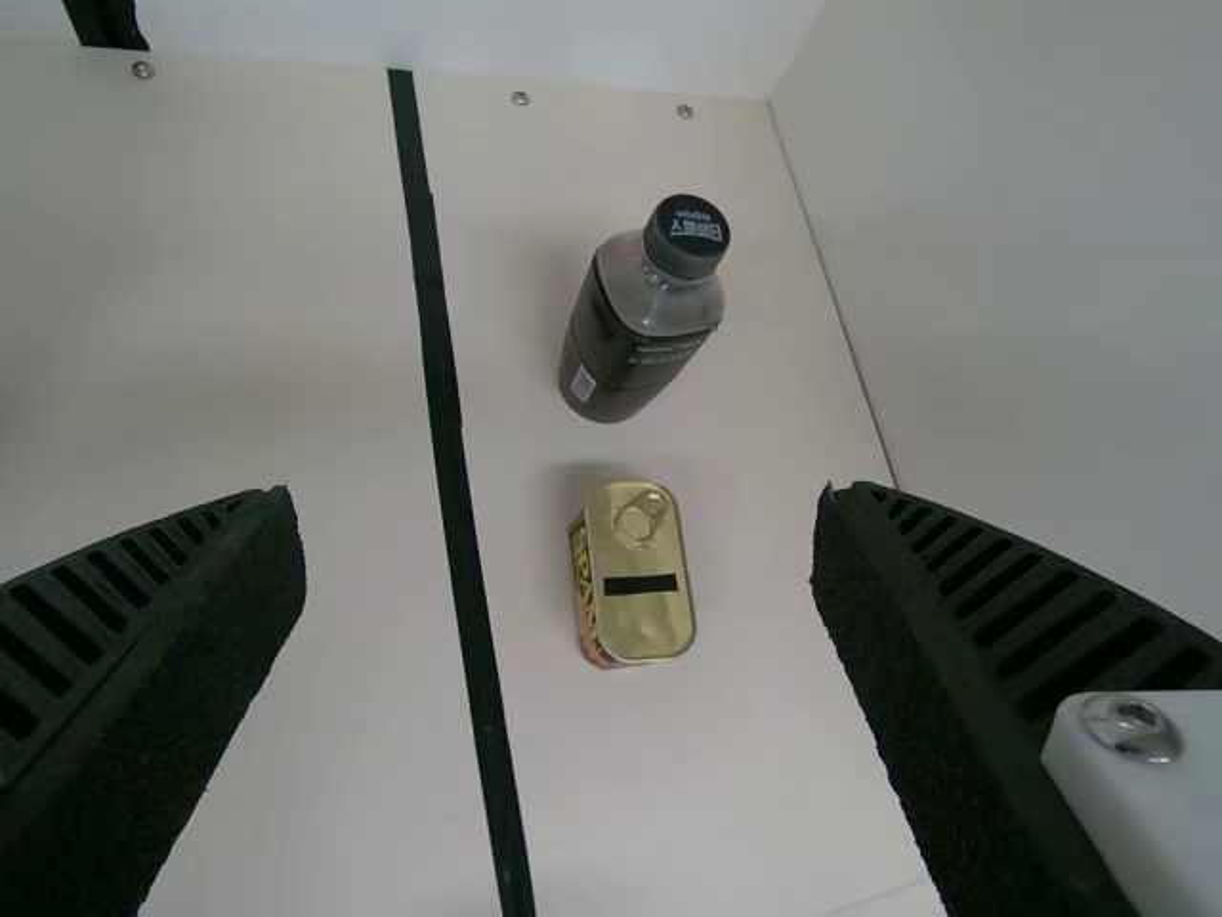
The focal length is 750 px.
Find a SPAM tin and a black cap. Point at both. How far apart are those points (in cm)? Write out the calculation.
SPAM tin: pixel (625, 539), depth ~ 41.6 cm
Black cap: pixel (684, 230), depth ~ 35.6 cm
Difference across the image ~ 15.6 cm
Depth difference = 41.6 - 35.6 = 6.0 cm
Total distance = sqrt(difference across the image**2 + depth difference**2) = sqrt(15.6**2 + 6.0**2) = 16.7 cm
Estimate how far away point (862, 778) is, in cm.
45.1
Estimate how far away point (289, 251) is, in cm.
47.6
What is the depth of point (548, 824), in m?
0.393
